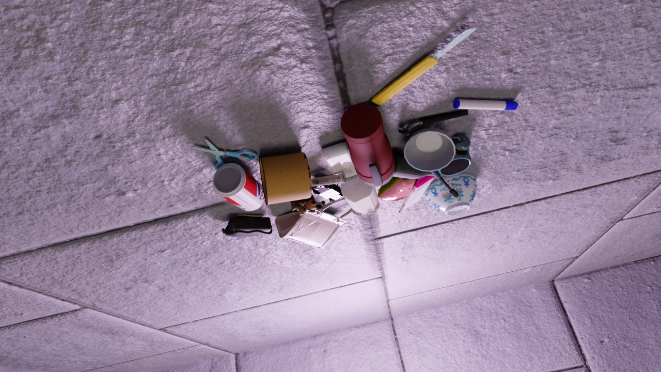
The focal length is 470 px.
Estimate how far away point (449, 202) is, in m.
1.24
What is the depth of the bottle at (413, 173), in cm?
109.2
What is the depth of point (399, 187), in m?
1.14
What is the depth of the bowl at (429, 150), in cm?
100.6
